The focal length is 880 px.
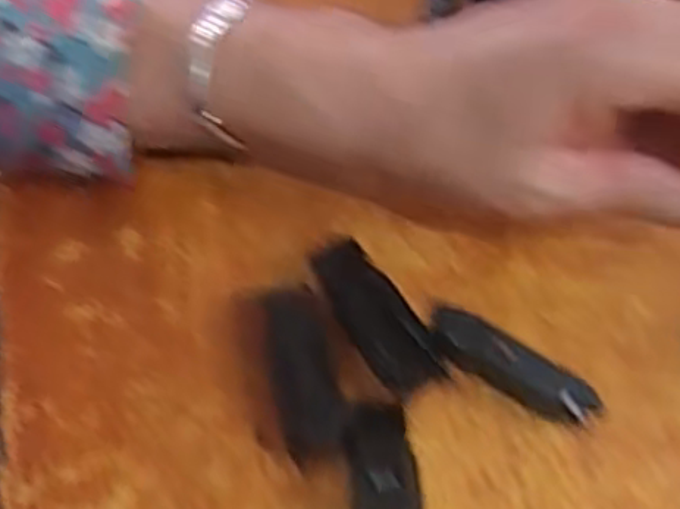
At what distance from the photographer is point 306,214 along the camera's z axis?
34.9cm

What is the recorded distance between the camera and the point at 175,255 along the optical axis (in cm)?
33.8

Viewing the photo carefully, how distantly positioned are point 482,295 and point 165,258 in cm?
12.2

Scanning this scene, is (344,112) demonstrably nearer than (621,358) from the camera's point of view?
Yes

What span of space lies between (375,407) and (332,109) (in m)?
0.10

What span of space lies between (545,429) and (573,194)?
8.5 cm

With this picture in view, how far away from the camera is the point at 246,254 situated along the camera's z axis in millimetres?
338

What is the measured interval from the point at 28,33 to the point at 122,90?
0.04 meters

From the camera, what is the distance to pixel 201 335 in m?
0.32

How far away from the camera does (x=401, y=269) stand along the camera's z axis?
0.34 meters

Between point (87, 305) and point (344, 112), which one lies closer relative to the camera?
point (344, 112)

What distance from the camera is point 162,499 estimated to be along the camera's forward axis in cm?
29.4

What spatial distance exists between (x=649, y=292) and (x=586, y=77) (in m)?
0.11

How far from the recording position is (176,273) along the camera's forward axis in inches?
13.18

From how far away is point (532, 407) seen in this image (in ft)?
1.02

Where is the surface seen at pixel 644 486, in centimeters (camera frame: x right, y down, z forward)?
(10.4, 8.0, 29.8)

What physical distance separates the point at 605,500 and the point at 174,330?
0.16 m

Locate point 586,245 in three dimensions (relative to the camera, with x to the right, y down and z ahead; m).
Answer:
(0.097, -0.003, 0.344)

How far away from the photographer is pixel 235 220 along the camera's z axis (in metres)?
0.34

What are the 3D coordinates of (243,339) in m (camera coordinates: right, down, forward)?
(-0.035, 0.031, 0.321)
